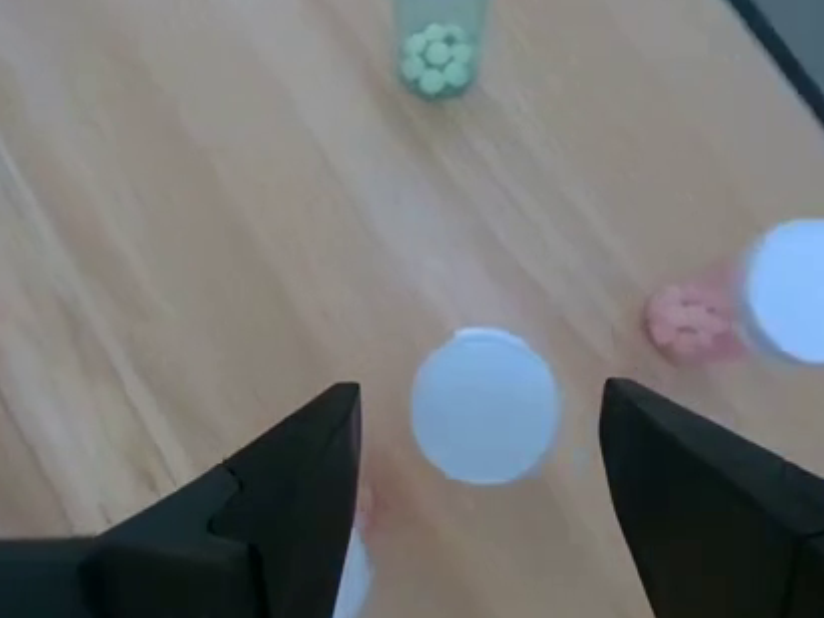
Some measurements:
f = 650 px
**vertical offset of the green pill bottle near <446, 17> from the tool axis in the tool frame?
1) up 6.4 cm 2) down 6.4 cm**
1) up 6.4 cm

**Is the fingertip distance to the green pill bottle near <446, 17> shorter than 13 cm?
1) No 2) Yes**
2) Yes

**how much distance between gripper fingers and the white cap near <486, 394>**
0.3 cm

